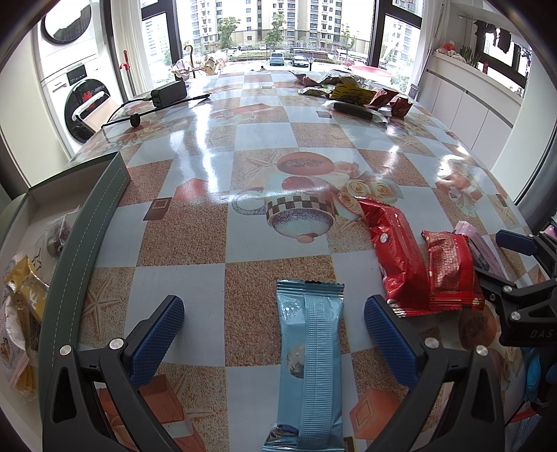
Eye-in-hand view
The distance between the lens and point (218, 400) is 8 centimetres.
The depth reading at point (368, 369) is 9 centimetres.
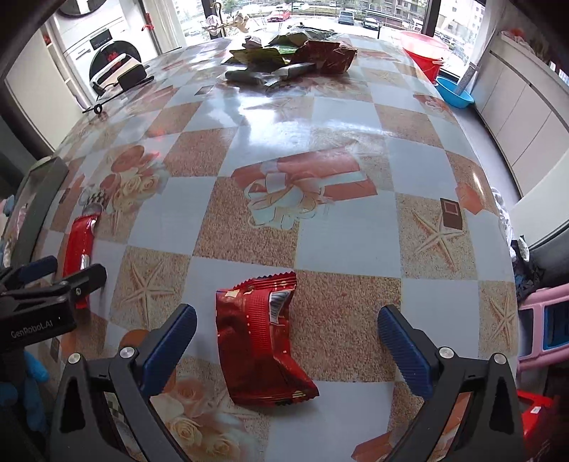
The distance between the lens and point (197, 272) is 13 centimetres.
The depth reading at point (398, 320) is 9 centimetres.
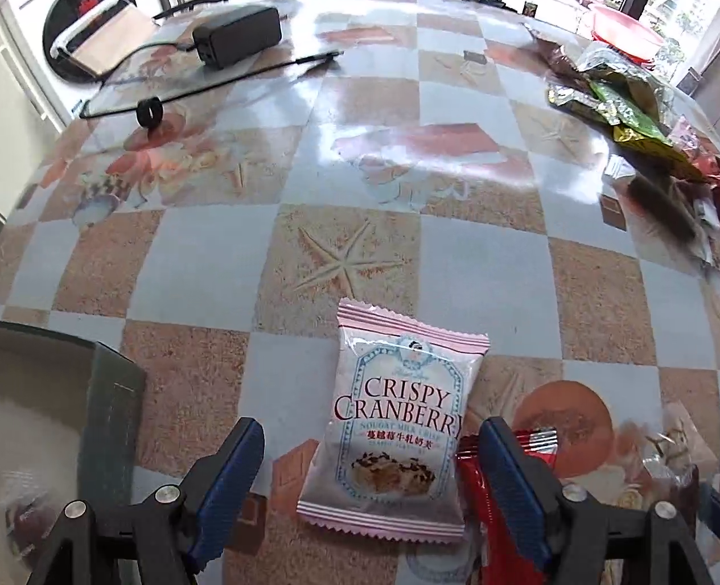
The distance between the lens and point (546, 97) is 22 centimetres.
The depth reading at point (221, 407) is 12 centimetres.
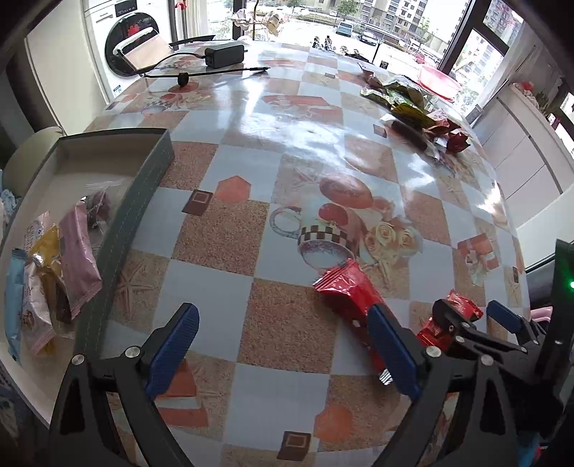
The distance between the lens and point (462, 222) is 20 centimetres.
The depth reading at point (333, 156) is 21 centimetres.
